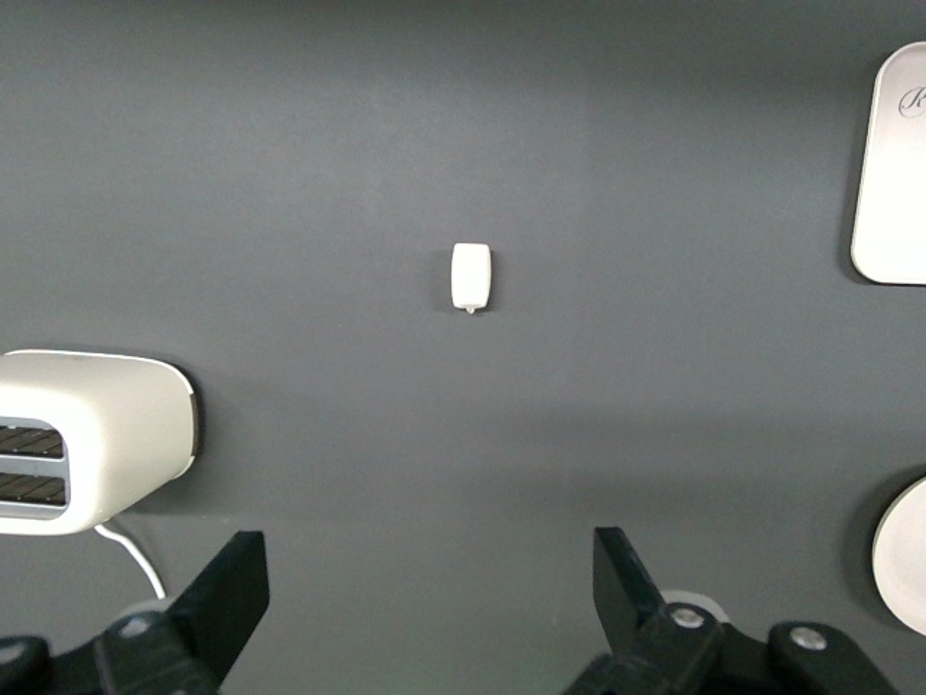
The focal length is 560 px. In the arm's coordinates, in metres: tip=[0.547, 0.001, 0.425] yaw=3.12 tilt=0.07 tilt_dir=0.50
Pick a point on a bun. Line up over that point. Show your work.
Bun: pixel (472, 274)
Where the gripper would land: (483, 362)
Offset right in the picture ≈ -0.008 m
Offset up in the picture ≈ 0.091 m
Picture right, in the arm's axes = (cos(yaw), sin(yaw)) = (cos(3.12), sin(3.12)) = (-1.000, 0.022)
Picture up, in the arm's axes = (-sin(yaw), cos(yaw)) = (-0.022, -1.000)
Move = offset right · picture right + offset up · picture up = -0.008 · (-1.000, 0.022) + 0.091 · (-0.022, -1.000) = (0.006, -0.091) m
Target = tip + move = (0.547, 0.001) + (0.006, -0.091) = (0.553, -0.090) m
Distance to move = √(0.006² + (-0.091)²) = 0.091 m
Lined up to begin with (within 0.02 m)? 0.091 ≥ 0.02, so no
